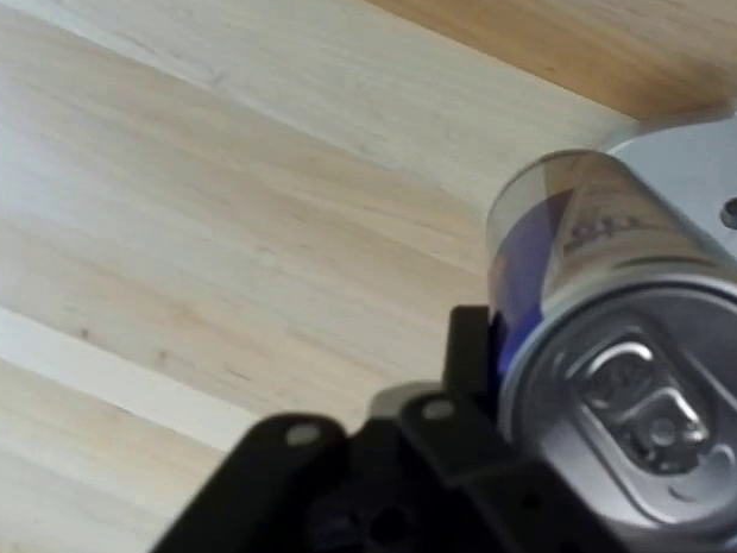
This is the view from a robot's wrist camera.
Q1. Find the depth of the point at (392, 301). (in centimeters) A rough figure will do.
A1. The depth is 45 cm.

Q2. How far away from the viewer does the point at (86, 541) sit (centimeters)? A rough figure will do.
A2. The depth is 58 cm.

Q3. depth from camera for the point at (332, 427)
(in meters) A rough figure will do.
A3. Around 0.12 m.

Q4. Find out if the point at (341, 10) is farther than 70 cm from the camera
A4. No.

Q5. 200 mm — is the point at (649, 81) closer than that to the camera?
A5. No.

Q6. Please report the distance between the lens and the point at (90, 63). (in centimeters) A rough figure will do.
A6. Maybe 44 cm.

